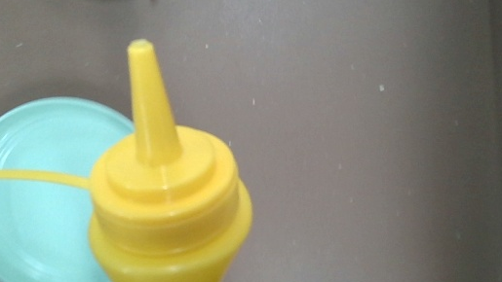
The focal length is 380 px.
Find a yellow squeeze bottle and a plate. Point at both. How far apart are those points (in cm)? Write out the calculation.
Yellow squeeze bottle: pixel (171, 223), depth ≈ 8.3 cm
Plate: pixel (23, 227), depth ≈ 37.0 cm
Offset in the image plane ≈ 19.1 cm
Depth offset = 37.0 − 8.3 = 28.7 cm
Total distance = √(offset in the image plane² + depth offset²) = √(19.1² + 28.7²) = 34.5 cm
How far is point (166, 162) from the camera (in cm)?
8.9
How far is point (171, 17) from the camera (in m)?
0.35
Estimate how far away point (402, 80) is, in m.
0.37
